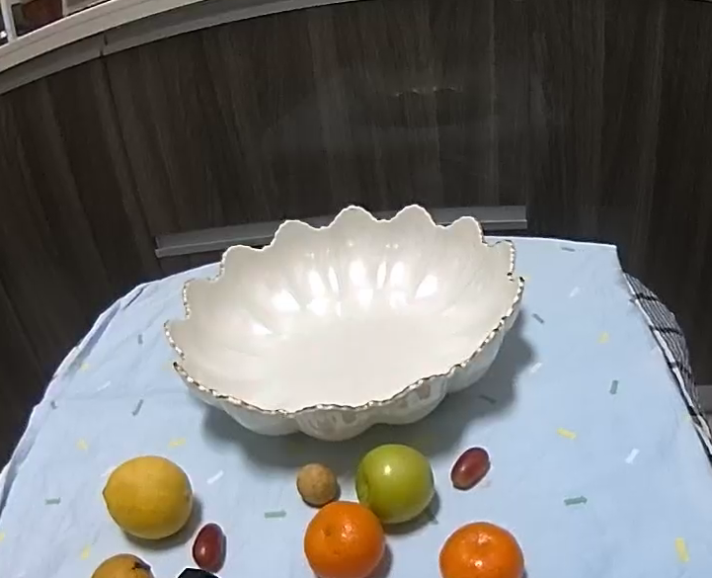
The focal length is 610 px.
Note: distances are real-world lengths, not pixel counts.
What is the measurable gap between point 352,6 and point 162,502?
62.3 centimetres

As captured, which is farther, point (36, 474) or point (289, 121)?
point (289, 121)

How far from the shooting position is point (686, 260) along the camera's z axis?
0.81m

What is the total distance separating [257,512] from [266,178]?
22.92 inches

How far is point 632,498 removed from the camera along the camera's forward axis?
322mm

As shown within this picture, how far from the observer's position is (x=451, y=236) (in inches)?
21.46

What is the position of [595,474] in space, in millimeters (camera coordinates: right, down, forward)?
(148, 114, 346)

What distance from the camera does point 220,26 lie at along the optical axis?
0.76m

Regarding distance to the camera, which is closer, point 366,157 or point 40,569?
point 40,569

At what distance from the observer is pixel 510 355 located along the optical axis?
46.9cm

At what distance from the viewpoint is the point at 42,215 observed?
95.9 cm

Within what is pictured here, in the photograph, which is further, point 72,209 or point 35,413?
point 72,209

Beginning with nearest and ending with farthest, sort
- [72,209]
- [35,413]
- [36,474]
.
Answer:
[36,474] → [35,413] → [72,209]

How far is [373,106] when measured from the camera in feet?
2.59

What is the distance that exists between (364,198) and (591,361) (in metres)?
0.49

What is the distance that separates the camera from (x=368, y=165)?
83.5cm

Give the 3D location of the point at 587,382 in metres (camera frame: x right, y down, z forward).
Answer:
(0.169, 0.067, 0.420)

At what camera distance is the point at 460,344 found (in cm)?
48.0

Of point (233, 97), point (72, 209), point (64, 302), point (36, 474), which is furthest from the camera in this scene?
point (64, 302)

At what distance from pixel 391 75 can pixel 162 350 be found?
0.45 m

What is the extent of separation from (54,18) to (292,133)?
86.7 cm

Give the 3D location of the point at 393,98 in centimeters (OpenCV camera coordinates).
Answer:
(4.1, -25.2, 78.0)

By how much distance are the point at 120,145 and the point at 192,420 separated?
1.869ft
